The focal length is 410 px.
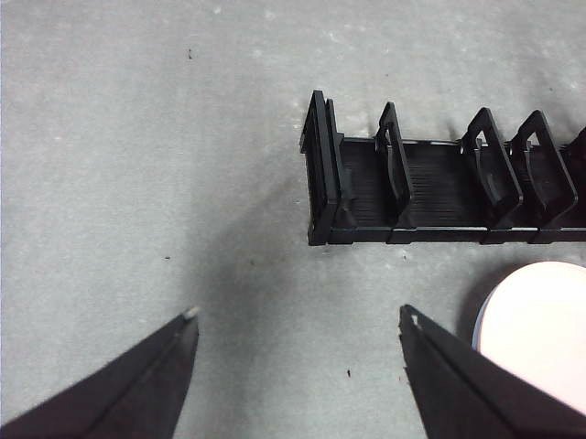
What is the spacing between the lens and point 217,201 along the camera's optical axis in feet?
1.295

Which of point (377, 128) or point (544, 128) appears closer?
point (544, 128)

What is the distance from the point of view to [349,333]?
0.355 meters

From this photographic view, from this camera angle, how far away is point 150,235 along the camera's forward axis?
369 millimetres

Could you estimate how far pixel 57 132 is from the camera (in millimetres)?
403

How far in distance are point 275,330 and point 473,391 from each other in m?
0.280

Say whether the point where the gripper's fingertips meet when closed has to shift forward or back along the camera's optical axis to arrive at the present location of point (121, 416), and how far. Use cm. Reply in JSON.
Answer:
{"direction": "back", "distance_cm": 4.3}

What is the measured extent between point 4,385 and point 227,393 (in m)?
0.160

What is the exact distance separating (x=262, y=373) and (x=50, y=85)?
1.173 feet

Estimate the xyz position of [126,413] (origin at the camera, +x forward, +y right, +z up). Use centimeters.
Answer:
(8.2, -3.4, -3.8)

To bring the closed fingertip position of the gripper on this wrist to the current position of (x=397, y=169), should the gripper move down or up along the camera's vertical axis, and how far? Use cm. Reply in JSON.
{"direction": "up", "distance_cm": 7.3}

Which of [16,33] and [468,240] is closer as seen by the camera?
[468,240]

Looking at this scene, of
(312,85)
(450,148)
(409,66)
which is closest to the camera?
(450,148)

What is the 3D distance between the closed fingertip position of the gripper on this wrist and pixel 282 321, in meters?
0.235

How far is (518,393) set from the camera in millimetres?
76

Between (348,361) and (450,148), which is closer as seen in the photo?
(348,361)

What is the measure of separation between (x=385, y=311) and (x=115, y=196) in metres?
0.266

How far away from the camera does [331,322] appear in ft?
1.172

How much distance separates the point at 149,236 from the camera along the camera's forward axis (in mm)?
368

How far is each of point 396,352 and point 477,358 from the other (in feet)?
0.920

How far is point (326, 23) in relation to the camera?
0.540m

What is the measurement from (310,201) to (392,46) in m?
0.268

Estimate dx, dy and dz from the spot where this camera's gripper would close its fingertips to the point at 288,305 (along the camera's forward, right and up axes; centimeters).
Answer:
(23.5, -1.1, -4.4)

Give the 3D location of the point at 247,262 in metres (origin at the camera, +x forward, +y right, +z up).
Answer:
(0.371, -0.047, -0.038)

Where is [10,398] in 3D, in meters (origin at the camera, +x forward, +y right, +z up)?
(0.296, -0.207, -0.128)

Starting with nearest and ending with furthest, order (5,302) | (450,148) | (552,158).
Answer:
(5,302) < (552,158) < (450,148)

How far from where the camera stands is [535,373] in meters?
0.356
